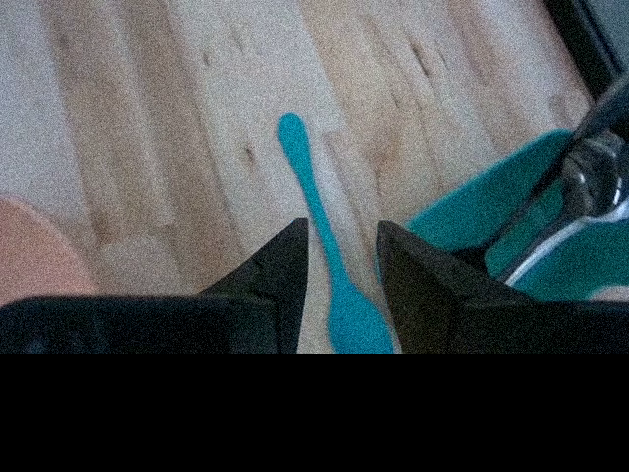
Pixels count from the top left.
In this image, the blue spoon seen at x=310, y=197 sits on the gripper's left.
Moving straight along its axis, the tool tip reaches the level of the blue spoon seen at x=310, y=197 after 10.3 centimeters.
